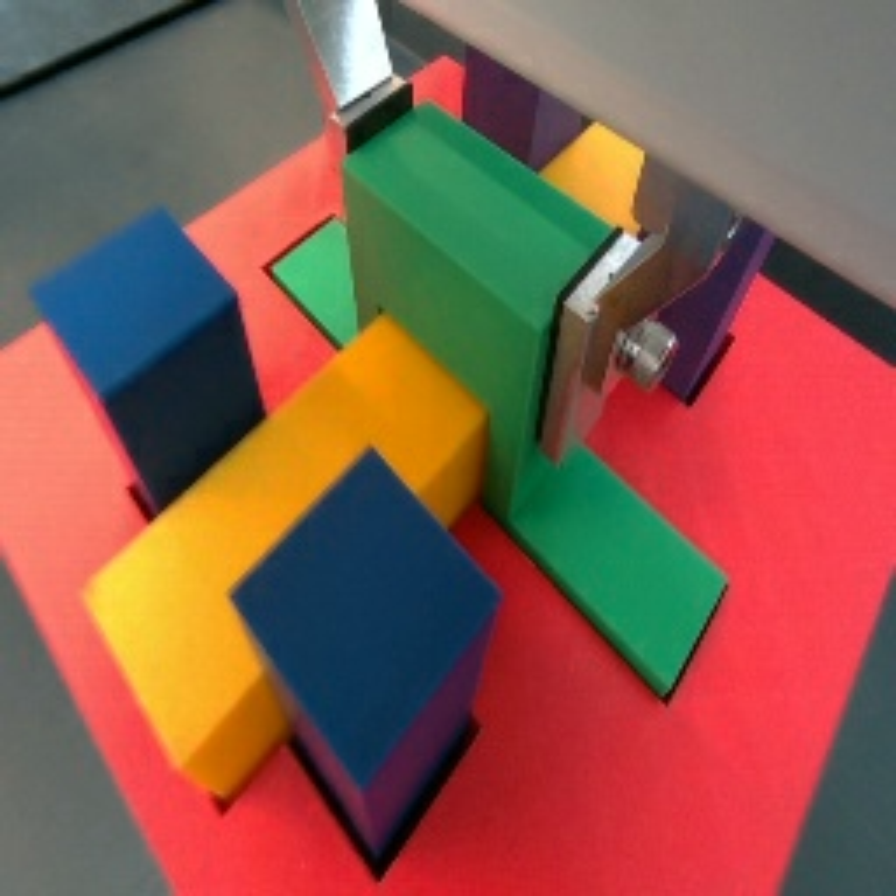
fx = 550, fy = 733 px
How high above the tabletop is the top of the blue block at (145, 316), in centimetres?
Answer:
The top of the blue block at (145, 316) is 10.8cm above the tabletop.
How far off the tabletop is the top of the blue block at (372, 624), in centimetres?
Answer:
Measured up from the tabletop, the highest point of the blue block at (372, 624) is at 11.0cm.
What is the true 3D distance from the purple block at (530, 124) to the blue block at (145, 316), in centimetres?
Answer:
In the real scene, the purple block at (530, 124) and the blue block at (145, 316) are separated by 12.1cm, point to point.
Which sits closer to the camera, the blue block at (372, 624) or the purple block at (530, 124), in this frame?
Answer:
Of the blue block at (372, 624) and the purple block at (530, 124), the shallower in depth is the blue block.
